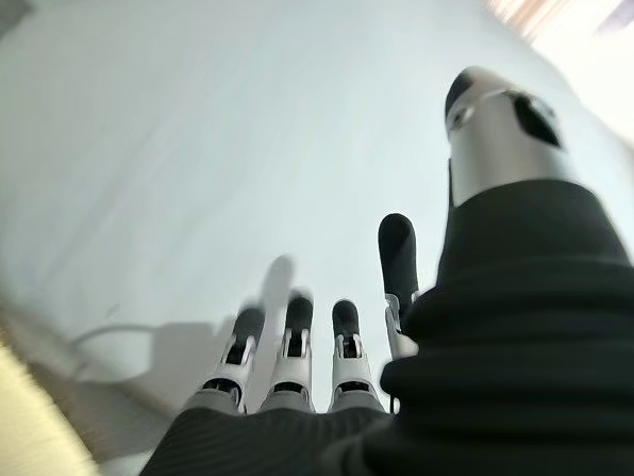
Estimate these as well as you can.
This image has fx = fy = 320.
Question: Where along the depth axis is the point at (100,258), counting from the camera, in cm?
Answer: 17.4 cm

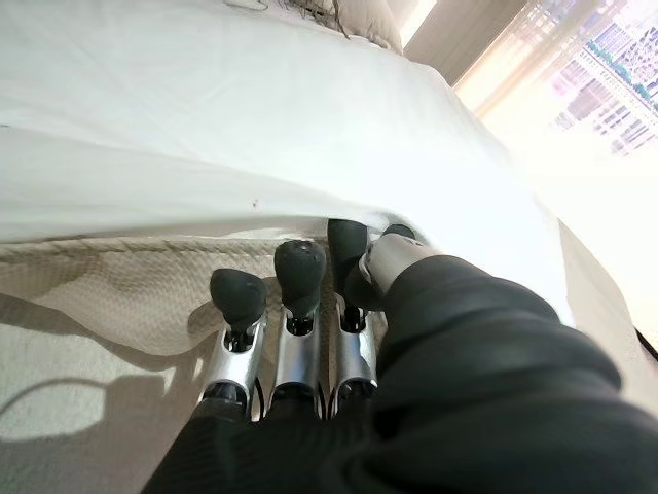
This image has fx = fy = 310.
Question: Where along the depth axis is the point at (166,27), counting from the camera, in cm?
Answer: 32.7 cm

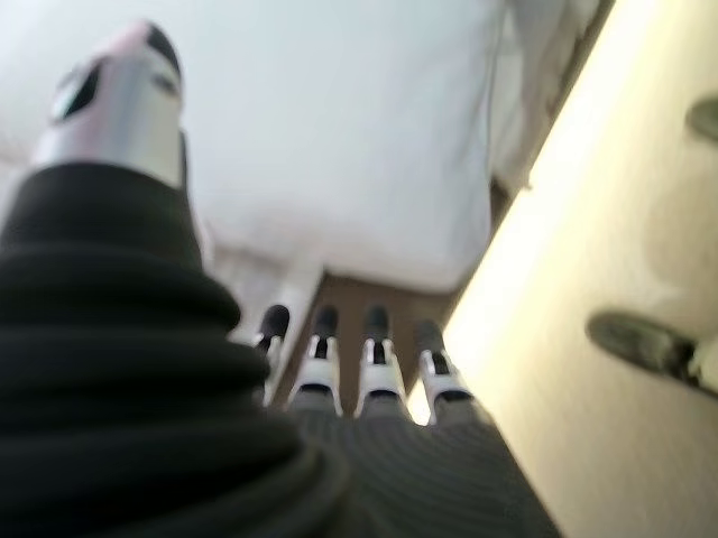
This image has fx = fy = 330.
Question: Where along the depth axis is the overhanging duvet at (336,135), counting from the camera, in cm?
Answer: 22.3 cm

